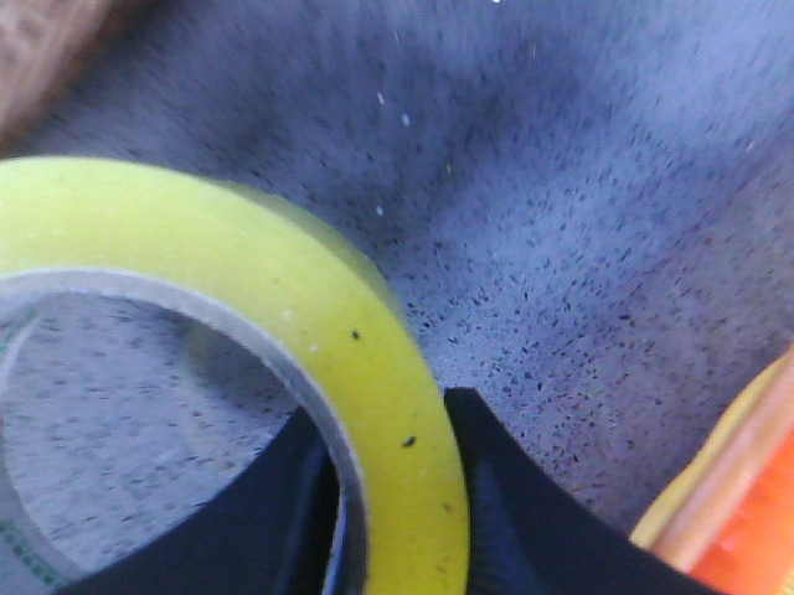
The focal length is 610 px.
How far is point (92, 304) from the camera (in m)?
0.219
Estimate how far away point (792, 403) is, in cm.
17.1
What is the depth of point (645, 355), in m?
0.221
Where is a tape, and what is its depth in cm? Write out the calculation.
Location: (225, 254)
Endpoints: (36, 158), (467, 512)
Apparent span = √((467 - 36)² + (512 - 158)²) = 558 px
Real span ≈ 7.0 cm
Depth = focal length · real span / apparent span = 610 · 7.0 / 558 = 7.7 cm
